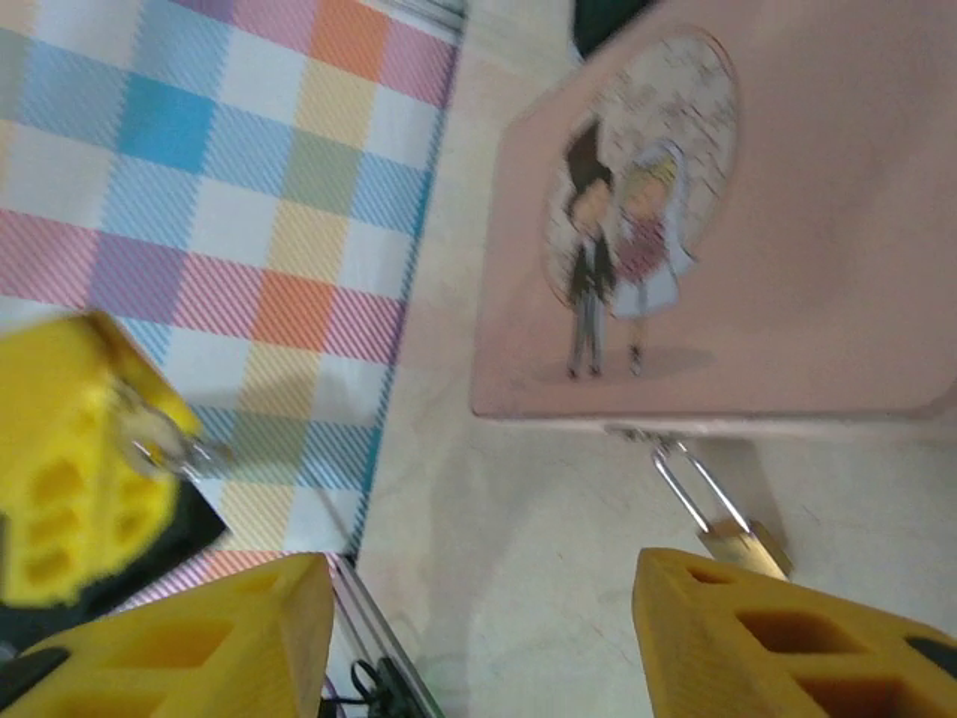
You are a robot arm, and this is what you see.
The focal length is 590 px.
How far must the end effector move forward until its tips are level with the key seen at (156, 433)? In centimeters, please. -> 3.8 centimeters.
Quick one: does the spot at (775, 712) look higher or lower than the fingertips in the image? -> Lower.
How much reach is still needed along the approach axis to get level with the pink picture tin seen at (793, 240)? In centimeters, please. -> 10.2 centimeters.
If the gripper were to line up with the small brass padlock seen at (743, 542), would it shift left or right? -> Right.
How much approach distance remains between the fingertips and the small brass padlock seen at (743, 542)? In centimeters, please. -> 11.3 centimeters.
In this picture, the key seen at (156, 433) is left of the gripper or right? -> Left.
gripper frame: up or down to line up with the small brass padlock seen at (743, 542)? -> Down.
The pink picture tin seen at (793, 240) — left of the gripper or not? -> No.
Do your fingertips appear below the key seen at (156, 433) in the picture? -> Yes.
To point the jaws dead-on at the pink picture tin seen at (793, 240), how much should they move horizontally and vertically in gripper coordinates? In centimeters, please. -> 9.3 centimeters to the right, 2.9 centimeters up.
